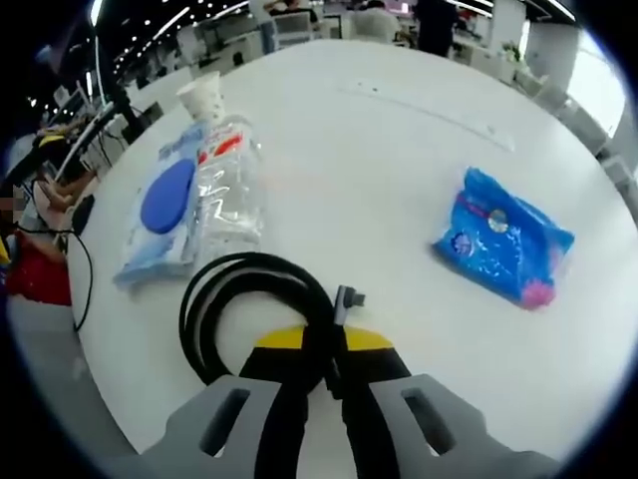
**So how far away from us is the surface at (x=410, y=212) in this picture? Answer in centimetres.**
15.8

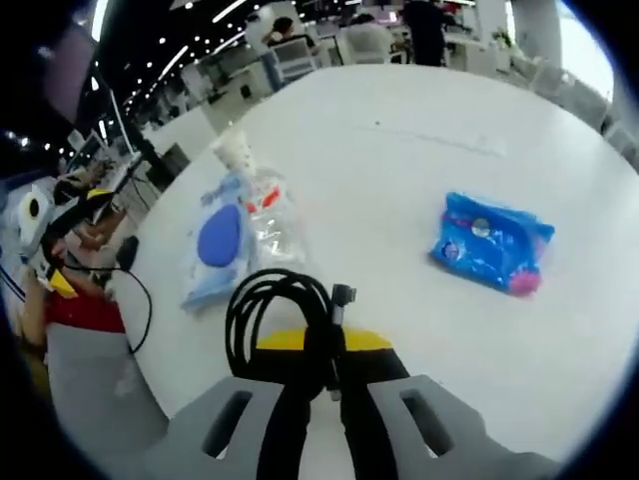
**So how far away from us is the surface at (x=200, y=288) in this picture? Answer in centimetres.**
22.9

